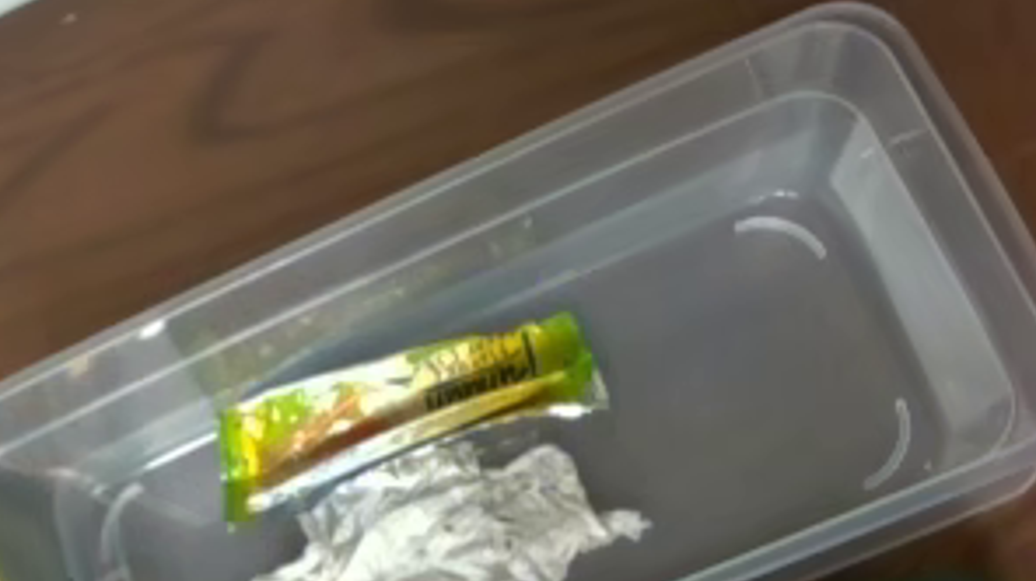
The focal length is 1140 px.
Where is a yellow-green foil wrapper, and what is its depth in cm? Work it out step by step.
Pixel: (334, 421)
Edge pixels: (223, 466), (586, 350)
Apparent size = sqrt((586 - 223)**2 + (466 - 350)**2) = 381 px
Physical size ~ 13.3 cm
Distance = focal length * physical size / apparent size = 1140 * 13.3 / 381 = 39.8 cm
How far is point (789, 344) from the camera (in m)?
0.380
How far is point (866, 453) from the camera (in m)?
0.367
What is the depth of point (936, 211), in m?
0.293
